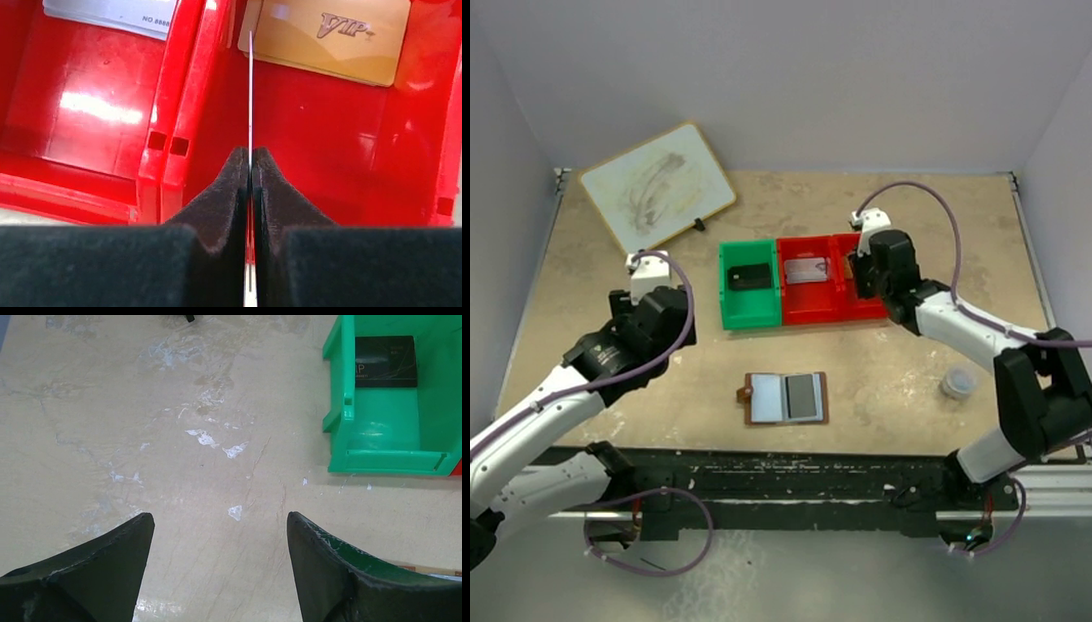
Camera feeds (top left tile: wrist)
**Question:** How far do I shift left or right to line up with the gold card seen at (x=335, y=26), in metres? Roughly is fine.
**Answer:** 0.05m to the right

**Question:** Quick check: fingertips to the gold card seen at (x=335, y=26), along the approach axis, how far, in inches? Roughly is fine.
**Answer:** 4in

